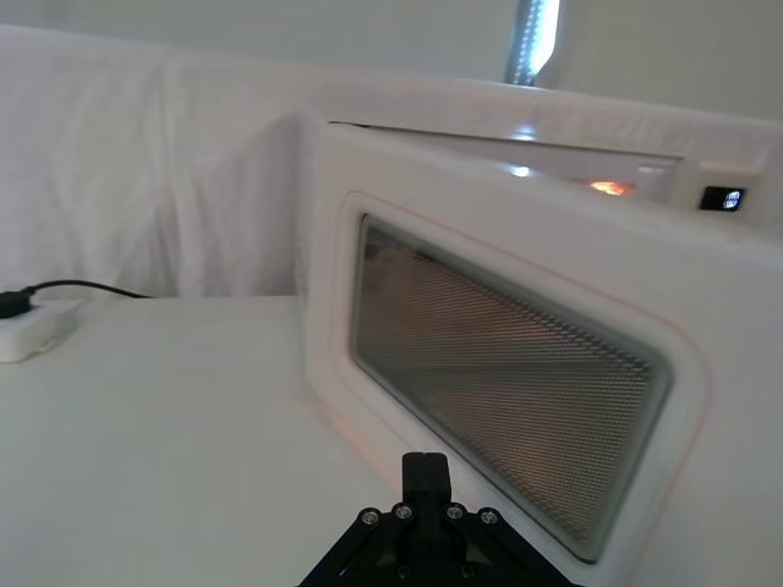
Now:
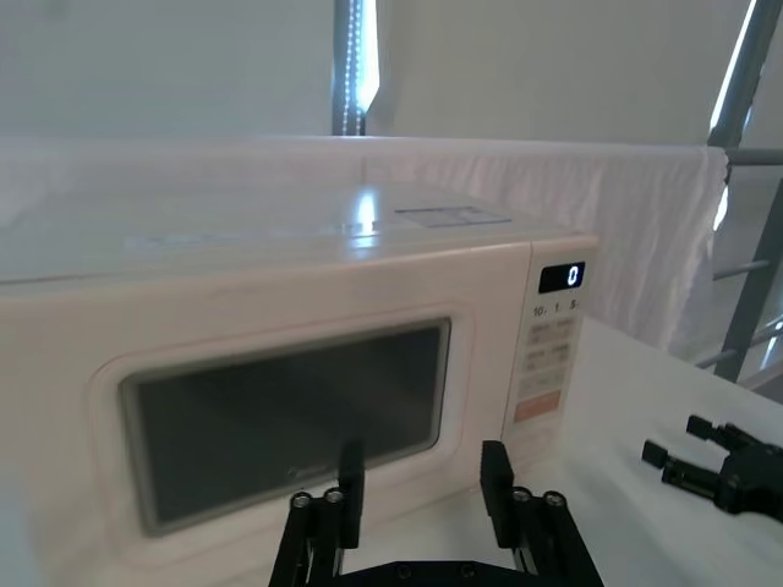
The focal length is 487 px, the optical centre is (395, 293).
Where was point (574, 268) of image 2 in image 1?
[735, 193]
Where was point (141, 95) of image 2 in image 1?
[356, 43]
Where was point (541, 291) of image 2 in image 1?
[700, 208]
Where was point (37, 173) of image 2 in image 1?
[296, 87]
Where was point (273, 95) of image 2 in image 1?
[458, 51]
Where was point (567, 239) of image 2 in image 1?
[731, 164]
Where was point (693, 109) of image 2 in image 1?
out of view
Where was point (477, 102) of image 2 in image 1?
[645, 73]
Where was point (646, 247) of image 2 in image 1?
out of view
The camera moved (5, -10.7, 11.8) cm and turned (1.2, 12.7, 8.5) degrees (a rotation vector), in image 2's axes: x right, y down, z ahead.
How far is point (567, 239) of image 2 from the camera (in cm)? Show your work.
In image 1: (731, 164)
Lens distortion: small
Without the rotation = (731, 164) rotated by (-1.2, -12.7, -8.5) degrees = (571, 153)
Disparity in y = 153 − 239 = -86 px
Pixels from centre = 153 − 293 = -140 px
Depth = (focal length × move down − pixels from centre × move ahead) / disparity = (487 × (-10.7) − (-140) × 11.8) / (-86) = (-5210.9 − (-1652)) / (-86) = -3558.9 / (-86) = 41.4 cm
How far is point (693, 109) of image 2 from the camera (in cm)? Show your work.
In image 1: out of view, so can't triangulate
Estimated depth ≈ 144.0 cm
